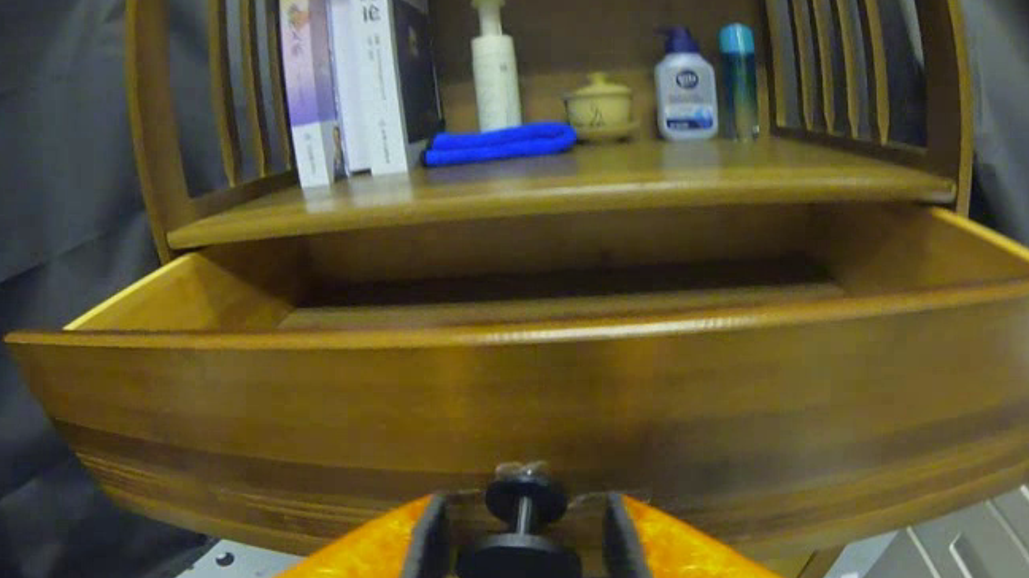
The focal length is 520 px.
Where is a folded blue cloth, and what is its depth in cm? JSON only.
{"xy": [504, 143], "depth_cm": 43.4}
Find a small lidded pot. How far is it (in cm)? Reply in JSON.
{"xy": [602, 107], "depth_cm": 47.9}
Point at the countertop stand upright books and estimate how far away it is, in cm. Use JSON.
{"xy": [353, 64], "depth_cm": 39.9}
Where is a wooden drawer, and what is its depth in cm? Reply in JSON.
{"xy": [558, 404], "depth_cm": 14.8}
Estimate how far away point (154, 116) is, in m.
0.269
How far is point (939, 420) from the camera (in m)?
0.149
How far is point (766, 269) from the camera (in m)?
0.441
